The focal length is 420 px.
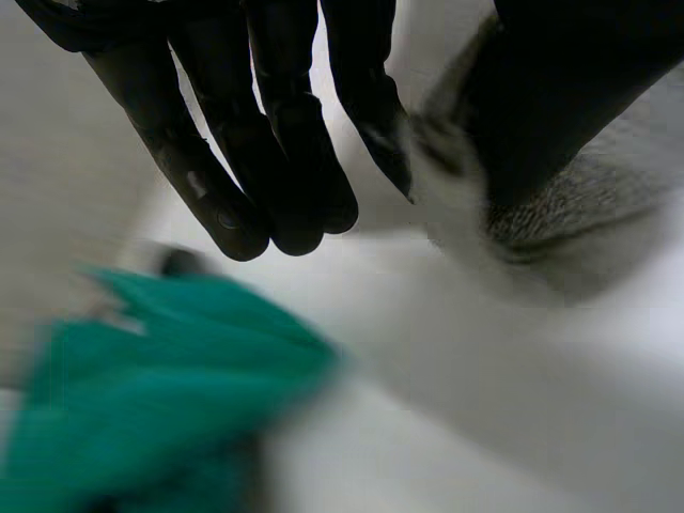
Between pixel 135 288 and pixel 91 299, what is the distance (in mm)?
339

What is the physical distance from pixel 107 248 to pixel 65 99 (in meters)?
0.204

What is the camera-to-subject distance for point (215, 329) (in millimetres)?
288

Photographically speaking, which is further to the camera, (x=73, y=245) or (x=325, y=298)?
(x=73, y=245)

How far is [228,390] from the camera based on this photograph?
0.765 ft

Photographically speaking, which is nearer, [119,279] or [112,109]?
[119,279]

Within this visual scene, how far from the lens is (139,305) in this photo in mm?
342

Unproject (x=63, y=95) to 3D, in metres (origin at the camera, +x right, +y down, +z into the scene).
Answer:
(-0.356, -0.210, 0.530)

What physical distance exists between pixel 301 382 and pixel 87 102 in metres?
0.516

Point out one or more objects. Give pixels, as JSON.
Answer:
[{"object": "grey cloth", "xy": [534, 208]}]

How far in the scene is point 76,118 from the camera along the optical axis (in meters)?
0.545

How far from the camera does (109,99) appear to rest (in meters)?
0.562

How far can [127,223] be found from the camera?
24.29 inches

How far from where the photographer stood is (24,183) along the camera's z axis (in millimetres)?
531

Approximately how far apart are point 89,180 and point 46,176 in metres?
0.049

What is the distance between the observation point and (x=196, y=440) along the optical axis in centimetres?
22.9

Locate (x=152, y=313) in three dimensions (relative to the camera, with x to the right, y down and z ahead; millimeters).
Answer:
(-150, 42, 329)

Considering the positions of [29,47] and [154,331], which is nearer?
[154,331]
